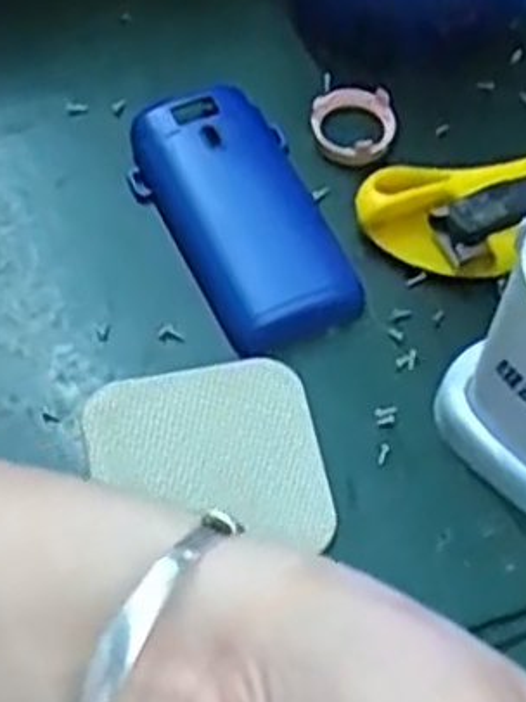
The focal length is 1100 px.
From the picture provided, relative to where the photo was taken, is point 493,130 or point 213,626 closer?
point 213,626

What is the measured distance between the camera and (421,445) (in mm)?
322

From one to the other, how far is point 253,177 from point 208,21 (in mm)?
85

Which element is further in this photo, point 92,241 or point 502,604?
point 92,241

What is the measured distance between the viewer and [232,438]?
32.6cm

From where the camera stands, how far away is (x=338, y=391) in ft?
1.090

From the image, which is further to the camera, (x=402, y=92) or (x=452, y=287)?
(x=402, y=92)

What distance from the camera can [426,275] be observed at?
0.352 meters

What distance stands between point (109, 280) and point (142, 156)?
44 mm

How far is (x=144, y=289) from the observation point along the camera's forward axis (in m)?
0.347

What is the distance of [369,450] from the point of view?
1.059 ft

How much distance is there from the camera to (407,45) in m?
0.386

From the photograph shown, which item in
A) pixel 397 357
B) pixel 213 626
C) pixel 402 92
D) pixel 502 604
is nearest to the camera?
pixel 213 626

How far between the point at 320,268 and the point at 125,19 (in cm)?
13.0

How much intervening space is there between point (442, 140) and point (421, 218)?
0.042 m

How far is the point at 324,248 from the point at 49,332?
0.291 ft

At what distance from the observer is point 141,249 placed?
1.164 ft

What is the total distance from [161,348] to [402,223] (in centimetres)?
8.6

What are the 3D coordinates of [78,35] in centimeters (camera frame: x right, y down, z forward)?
(-6.4, -10.8, 40.4)

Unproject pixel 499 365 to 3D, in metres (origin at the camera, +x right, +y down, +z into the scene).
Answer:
(0.061, 0.004, 0.286)

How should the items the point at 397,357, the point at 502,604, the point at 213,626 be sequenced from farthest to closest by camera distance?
the point at 397,357 > the point at 502,604 > the point at 213,626

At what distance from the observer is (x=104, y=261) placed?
35.2cm

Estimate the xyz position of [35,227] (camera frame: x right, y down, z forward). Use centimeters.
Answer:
(-7.2, -3.8, 36.0)
